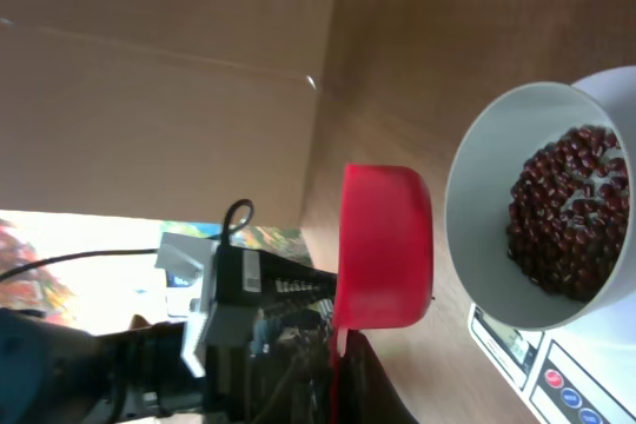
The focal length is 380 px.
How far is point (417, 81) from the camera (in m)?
0.47
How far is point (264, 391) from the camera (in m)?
0.26
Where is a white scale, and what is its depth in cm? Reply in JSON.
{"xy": [624, 366], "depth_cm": 19.4}
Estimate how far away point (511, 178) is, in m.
0.24
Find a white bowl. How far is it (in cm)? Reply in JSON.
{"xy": [532, 113], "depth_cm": 20.8}
